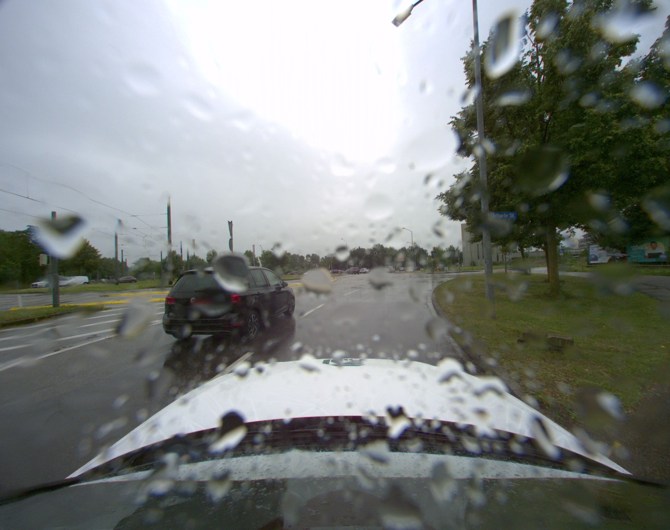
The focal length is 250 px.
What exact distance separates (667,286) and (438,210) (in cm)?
1073

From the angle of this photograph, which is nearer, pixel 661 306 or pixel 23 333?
pixel 23 333

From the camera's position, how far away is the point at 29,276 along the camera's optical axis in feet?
207

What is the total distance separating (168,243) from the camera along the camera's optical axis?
79.6 ft

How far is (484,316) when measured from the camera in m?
6.60

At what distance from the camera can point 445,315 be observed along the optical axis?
274 inches

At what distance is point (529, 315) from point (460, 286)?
831 cm

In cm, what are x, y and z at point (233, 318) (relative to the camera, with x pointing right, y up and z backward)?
(-194, -99, -456)

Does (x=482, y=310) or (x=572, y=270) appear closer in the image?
(x=482, y=310)

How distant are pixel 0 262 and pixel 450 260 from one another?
99029 mm

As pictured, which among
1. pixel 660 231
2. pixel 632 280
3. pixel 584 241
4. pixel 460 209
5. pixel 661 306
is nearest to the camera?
pixel 661 306

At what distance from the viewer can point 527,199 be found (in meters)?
9.82

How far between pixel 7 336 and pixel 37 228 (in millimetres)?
77848

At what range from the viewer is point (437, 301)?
952 centimetres

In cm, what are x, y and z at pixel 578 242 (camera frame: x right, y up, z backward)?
(3320, 288, -3481)

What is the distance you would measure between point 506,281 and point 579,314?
13.6 m

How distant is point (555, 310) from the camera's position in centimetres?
747

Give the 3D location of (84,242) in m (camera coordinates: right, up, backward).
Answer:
(-58.83, 4.71, -57.84)

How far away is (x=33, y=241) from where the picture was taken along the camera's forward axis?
56.6 m

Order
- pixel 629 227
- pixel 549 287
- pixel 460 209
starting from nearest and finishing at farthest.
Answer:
pixel 549 287 < pixel 460 209 < pixel 629 227

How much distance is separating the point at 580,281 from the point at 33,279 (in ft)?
339

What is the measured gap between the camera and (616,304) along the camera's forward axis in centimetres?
790

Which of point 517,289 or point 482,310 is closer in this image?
point 482,310
